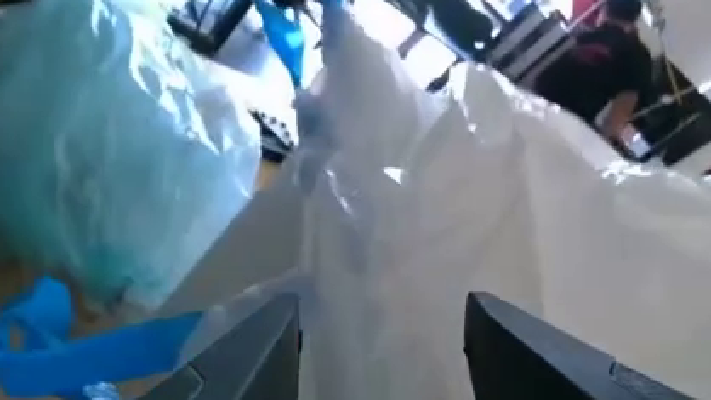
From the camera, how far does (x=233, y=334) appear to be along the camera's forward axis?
8.2 centimetres

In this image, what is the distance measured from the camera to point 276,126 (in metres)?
0.834

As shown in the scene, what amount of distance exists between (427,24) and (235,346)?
9.411 feet

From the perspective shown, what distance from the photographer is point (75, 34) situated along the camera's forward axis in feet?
1.207

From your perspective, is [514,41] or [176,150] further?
[514,41]

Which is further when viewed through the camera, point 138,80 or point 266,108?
point 266,108

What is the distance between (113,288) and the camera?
14.20 inches

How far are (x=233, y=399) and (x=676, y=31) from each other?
5.708 meters

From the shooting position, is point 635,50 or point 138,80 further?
point 635,50

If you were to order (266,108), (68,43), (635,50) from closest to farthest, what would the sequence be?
(68,43), (266,108), (635,50)

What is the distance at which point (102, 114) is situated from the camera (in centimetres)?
36.5

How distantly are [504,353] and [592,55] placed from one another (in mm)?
3386

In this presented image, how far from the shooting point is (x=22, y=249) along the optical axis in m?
0.366

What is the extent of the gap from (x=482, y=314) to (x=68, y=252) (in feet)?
1.101

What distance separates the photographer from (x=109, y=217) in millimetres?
363

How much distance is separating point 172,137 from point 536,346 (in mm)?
353

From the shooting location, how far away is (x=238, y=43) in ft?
9.894

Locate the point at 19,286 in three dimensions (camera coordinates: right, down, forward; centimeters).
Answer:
(-25.7, 6.6, 40.7)

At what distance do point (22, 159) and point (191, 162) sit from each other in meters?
0.108

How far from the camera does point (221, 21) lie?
8.800ft

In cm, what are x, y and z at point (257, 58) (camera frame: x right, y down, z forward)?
(-54.2, -77.6, 305.4)

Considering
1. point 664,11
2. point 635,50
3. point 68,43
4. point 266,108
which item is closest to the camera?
point 68,43

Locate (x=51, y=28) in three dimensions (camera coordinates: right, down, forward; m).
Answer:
(-0.205, -0.116, 0.367)
